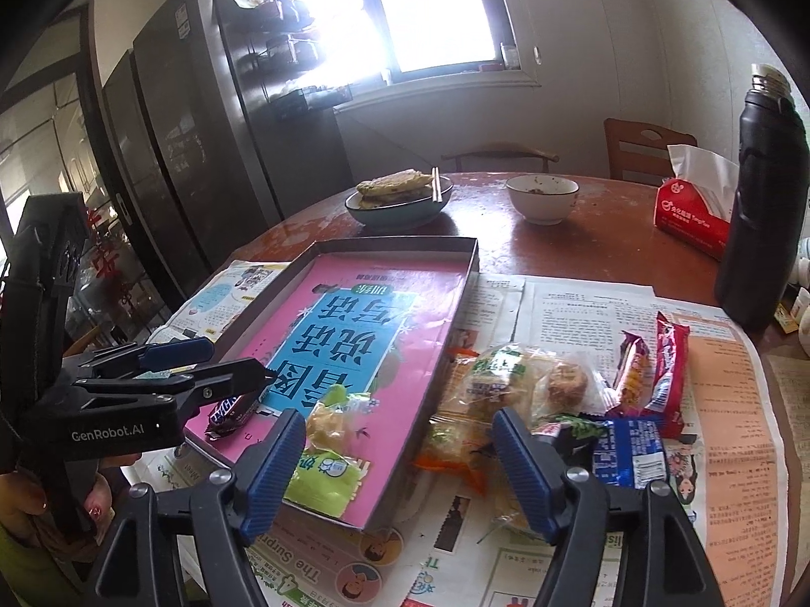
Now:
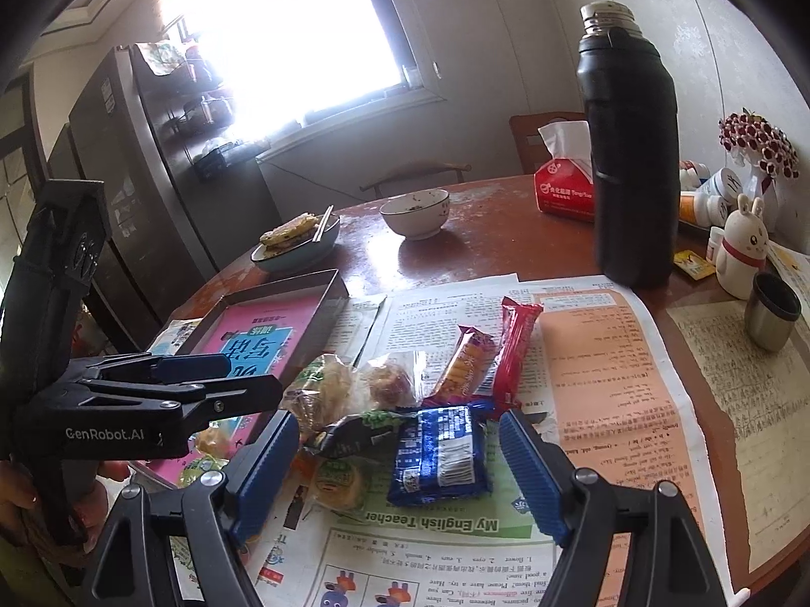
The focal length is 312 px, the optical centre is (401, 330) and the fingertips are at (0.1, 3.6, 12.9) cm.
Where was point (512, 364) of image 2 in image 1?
[678, 383]
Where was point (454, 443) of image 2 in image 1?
[647, 459]
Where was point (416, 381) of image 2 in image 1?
[599, 387]
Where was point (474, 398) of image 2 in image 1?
[645, 412]
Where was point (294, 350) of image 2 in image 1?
[447, 324]
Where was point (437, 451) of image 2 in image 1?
[633, 466]
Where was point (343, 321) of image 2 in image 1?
[479, 298]
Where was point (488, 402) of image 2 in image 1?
[658, 419]
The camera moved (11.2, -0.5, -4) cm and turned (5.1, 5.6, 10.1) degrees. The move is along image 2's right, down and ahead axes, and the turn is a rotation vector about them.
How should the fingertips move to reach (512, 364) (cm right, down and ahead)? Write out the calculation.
Same point in image 1: (678, 383)
Lens distortion: too large to triangulate
Depth ≈ 21.0 cm
Right of the camera ≈ 7.9 cm
Down from the camera ≈ 2.4 cm
Offset = (right, down, depth) − fingertips = (7.9, 2.4, 21.0) − (0.1, 3.6, 12.9) = (7.8, -1.2, 8.1) cm
Between the fingers? no
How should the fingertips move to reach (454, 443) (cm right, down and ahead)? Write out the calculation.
Same point in image 1: (647, 459)
Lens distortion: too large to triangulate
Depth ≈ 17.4 cm
Right of the camera ≈ 3.1 cm
Down from the camera ≈ 6.7 cm
Offset = (right, down, depth) − fingertips = (3.1, 6.7, 17.4) − (0.1, 3.6, 12.9) = (3.0, 3.1, 4.5) cm
Between the fingers? no
